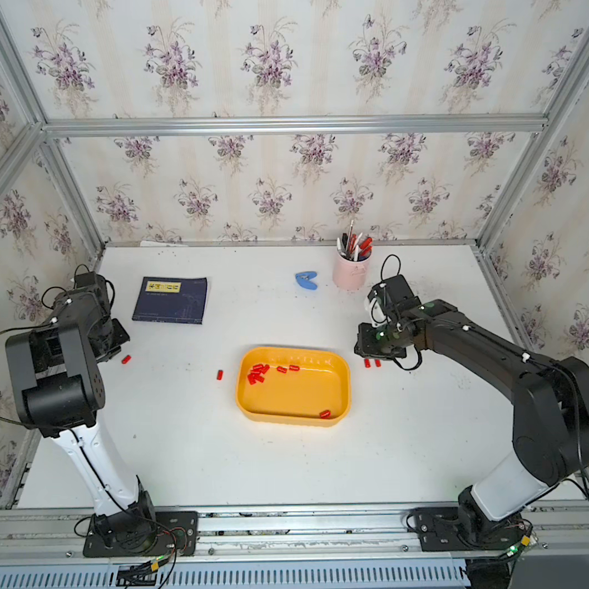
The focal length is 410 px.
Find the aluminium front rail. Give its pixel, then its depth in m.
(563, 531), 0.758 m
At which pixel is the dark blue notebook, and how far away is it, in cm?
(159, 297), 107.8 cm
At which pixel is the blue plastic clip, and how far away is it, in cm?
(304, 278), 112.8 cm
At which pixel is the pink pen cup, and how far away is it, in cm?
(348, 275), 107.7 cm
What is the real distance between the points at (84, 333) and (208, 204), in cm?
68.5
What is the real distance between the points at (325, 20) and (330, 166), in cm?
34.3
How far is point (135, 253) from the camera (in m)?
1.228
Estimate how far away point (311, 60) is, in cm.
88.4
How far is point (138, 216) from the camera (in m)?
1.191
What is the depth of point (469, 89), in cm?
93.4
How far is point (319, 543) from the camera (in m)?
0.741
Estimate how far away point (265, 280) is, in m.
1.137
